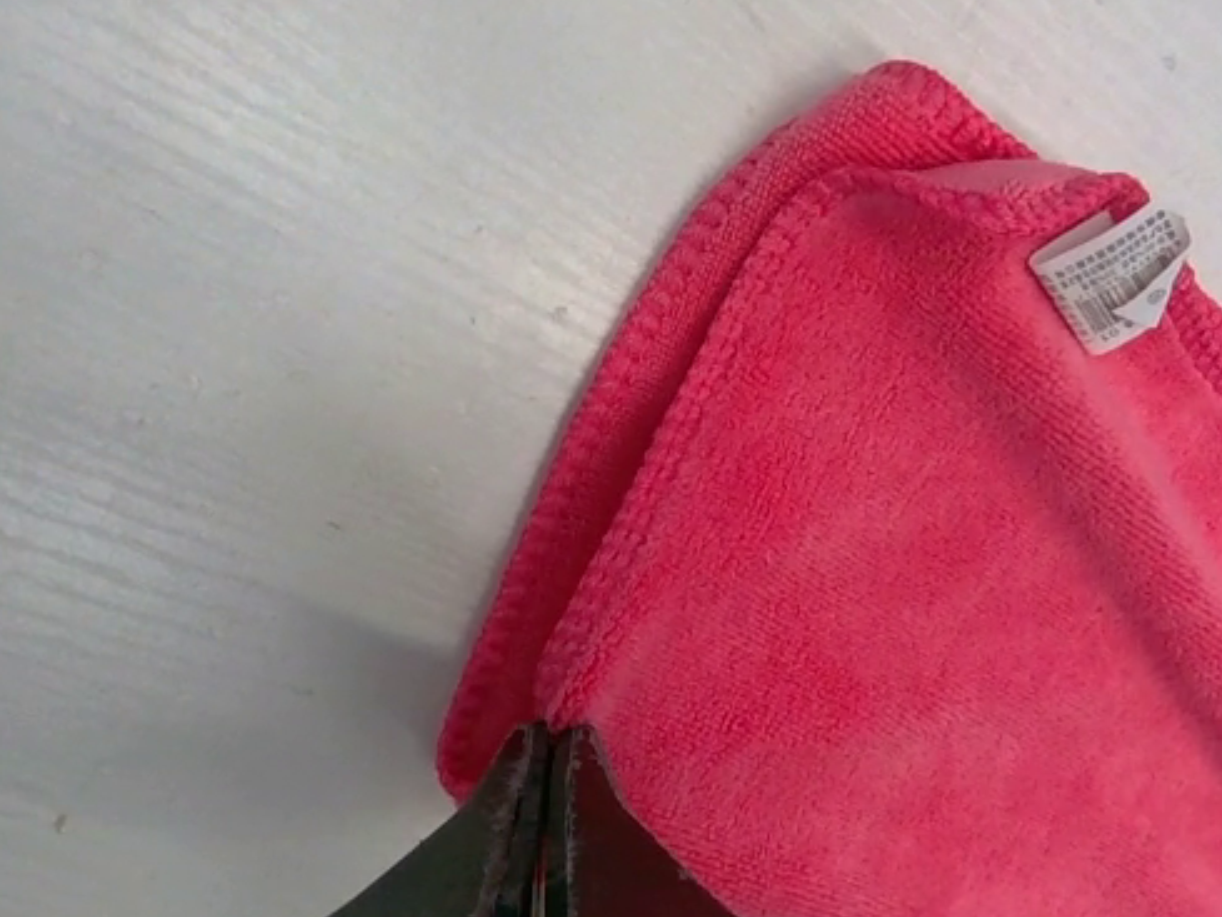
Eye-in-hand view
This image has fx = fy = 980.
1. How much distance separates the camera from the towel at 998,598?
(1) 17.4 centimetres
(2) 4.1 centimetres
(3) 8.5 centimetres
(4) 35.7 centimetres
1
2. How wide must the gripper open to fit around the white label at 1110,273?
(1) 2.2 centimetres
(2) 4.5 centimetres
1
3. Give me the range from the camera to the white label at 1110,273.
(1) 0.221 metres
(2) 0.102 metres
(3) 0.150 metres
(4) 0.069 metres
3
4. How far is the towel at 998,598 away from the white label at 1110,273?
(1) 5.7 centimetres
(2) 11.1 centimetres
1
